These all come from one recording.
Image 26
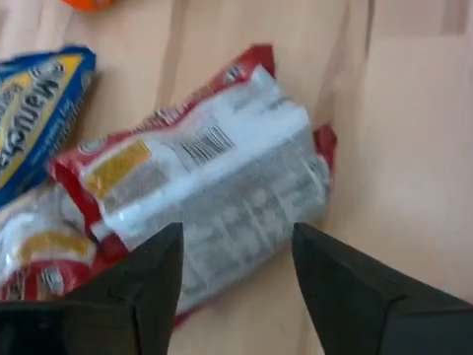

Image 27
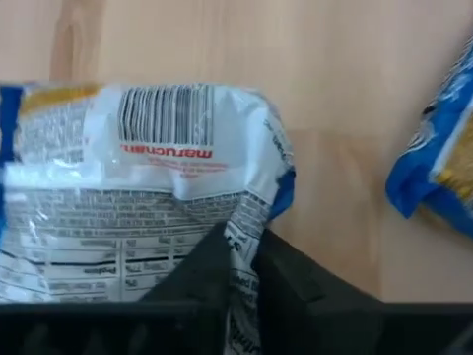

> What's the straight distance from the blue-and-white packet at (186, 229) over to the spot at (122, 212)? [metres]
0.020
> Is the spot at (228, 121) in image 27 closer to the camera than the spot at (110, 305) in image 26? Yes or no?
No
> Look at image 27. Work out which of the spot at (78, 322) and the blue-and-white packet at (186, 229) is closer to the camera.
spot at (78, 322)
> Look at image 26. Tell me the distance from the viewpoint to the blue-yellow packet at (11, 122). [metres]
0.186
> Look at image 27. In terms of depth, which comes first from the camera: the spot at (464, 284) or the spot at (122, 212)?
spot at (122, 212)
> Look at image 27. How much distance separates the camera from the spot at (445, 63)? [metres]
0.150
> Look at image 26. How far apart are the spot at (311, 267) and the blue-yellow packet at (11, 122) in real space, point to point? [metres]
0.196
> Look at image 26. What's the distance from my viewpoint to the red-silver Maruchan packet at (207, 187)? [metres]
0.149
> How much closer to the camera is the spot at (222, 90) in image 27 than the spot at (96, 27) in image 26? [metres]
0.148
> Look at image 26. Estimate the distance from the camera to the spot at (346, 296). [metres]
0.074
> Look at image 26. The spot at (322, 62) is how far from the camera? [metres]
0.188
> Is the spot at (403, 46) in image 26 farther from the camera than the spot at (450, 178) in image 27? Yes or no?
Yes
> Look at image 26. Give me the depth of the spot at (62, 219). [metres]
0.184
